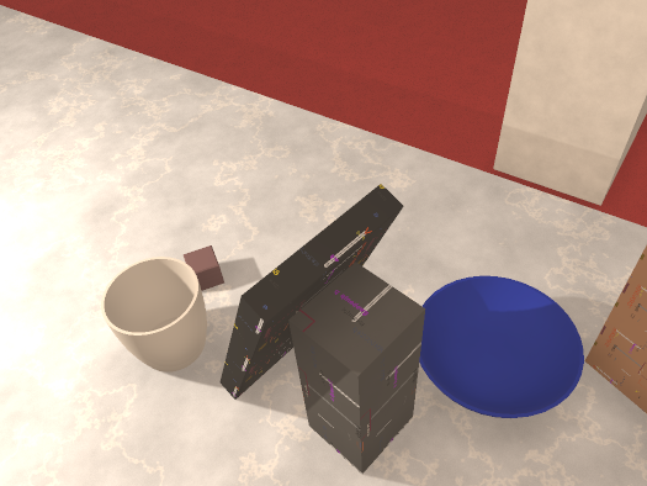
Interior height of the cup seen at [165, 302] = 7.8 cm
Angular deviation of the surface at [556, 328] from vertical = 32°
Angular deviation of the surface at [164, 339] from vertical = 2°
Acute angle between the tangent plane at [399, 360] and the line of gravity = 0°
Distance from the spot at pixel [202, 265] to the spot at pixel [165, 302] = 5.2 cm
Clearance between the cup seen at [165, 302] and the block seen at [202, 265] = 2.3 cm
